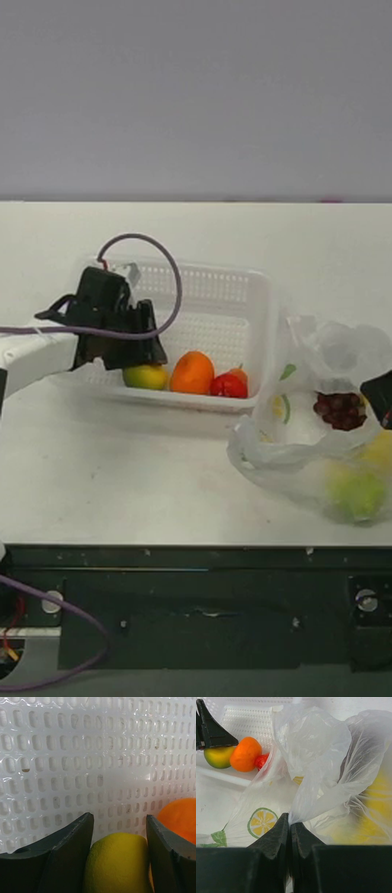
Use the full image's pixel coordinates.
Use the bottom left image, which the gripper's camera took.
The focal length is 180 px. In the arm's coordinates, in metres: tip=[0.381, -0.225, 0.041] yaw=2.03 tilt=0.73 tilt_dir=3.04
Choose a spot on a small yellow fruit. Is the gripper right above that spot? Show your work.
Small yellow fruit: pixel (117, 864)
Where the gripper would land: (118, 817)
Gap right in the image ≈ -0.020 m
Gap up in the image ≈ -0.010 m
Image right, in the arm's axes = (cos(yaw), sin(yaw)) = (cos(2.03), sin(2.03)) = (-0.443, 0.896)
Image up, in the arm's axes = (-sin(yaw), cos(yaw)) = (-0.896, -0.443)
Move = gap right × image right + gap up × image up = -0.020 × (-0.443, 0.896) + (-0.010) × (-0.896, -0.443) = (0.018, -0.013) m
Goal = tip + move = (0.381, -0.225) + (0.018, -0.013) = (0.399, -0.238) m
Distance to move = √(0.018² + (-0.013)²) = 0.022 m
Lined up (within 0.02 m)? 0.022 ≥ 0.02, so no
